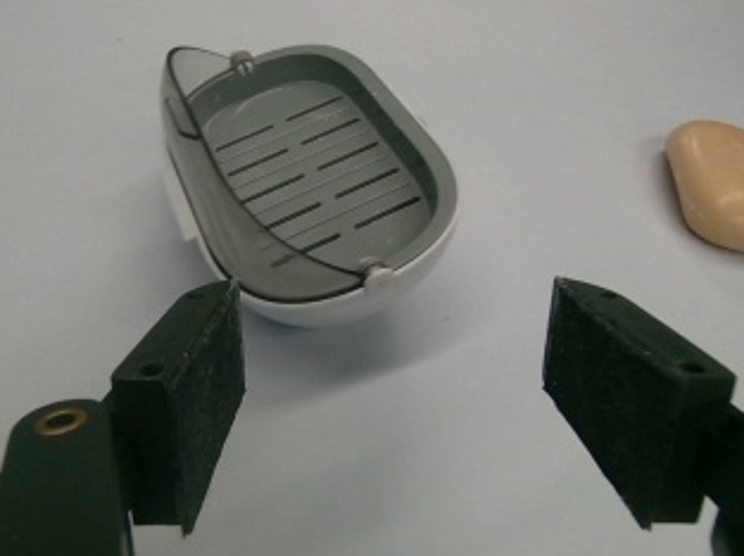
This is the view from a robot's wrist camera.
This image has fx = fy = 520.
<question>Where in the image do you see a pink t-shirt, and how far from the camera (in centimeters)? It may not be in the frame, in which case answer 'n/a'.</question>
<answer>n/a</answer>
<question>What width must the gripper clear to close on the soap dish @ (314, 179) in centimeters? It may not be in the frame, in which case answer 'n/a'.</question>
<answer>10.4 cm.</answer>
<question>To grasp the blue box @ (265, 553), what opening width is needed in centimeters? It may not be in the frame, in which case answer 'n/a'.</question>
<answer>n/a</answer>
